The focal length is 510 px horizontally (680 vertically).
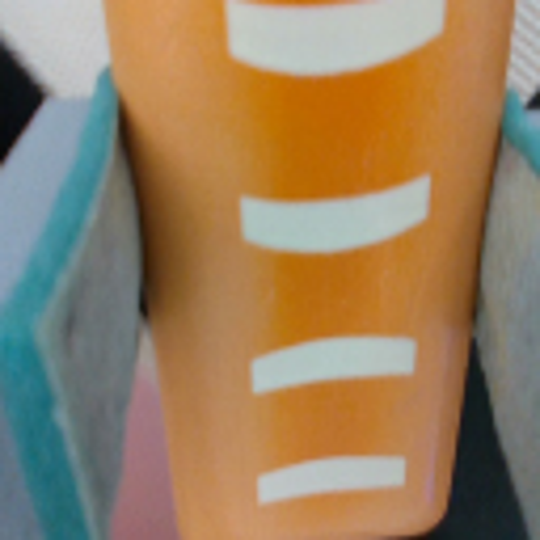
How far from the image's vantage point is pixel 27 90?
0.428 feet

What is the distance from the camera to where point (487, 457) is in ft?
0.52

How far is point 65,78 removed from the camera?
0.13 m

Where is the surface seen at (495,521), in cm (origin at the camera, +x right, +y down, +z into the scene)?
(7.1, 5.8, 16.4)

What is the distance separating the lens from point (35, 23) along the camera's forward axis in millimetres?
125

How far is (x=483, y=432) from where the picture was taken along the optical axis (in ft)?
0.51

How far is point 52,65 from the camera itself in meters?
0.13

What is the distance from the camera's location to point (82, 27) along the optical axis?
0.411ft

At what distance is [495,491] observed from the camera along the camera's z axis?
0.528 feet

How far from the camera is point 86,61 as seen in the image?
5.02 inches
